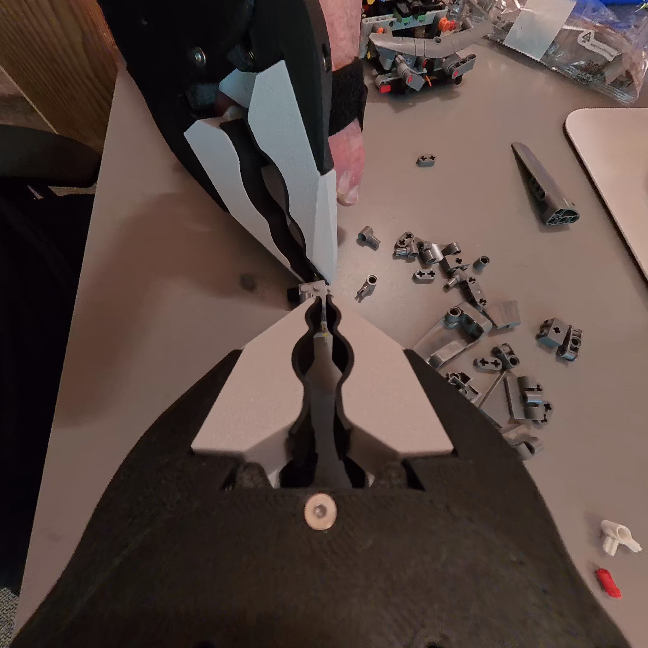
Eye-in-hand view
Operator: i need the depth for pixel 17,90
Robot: 120.6 centimetres
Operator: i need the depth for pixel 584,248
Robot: 20.4 centimetres
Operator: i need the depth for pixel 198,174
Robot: 14.4 centimetres
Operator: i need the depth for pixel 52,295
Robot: 23.6 centimetres
